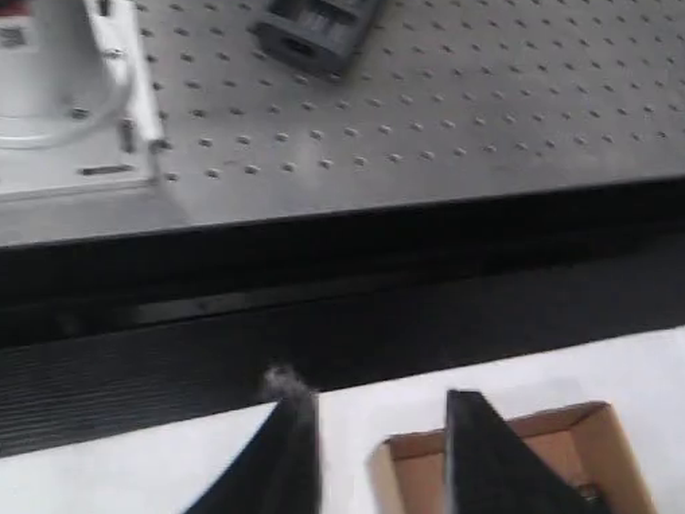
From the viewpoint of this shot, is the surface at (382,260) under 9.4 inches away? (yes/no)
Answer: No
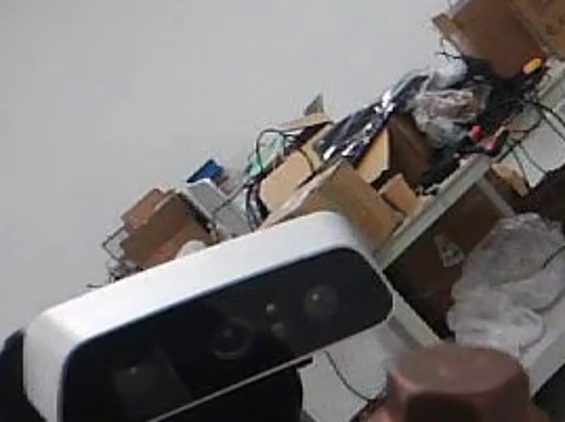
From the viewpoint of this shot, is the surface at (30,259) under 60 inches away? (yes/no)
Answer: No
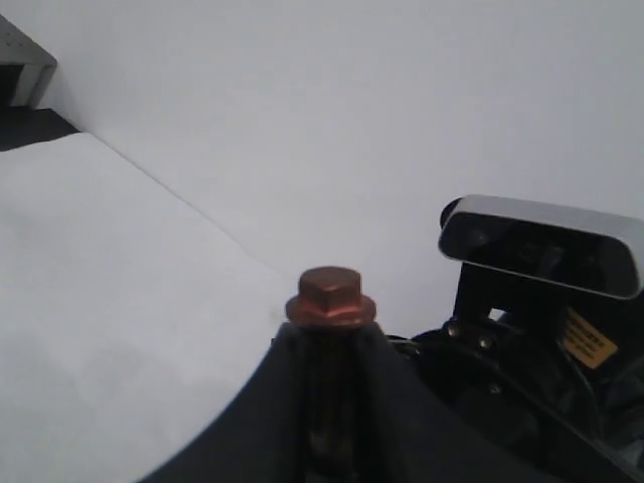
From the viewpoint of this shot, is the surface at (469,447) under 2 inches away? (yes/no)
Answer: No
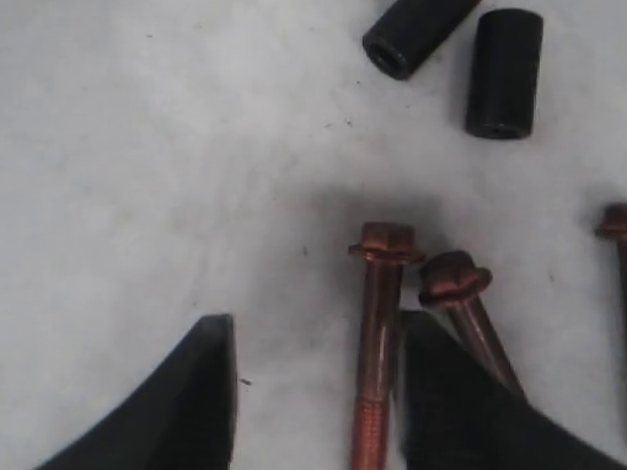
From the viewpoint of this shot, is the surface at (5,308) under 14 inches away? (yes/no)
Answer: Yes
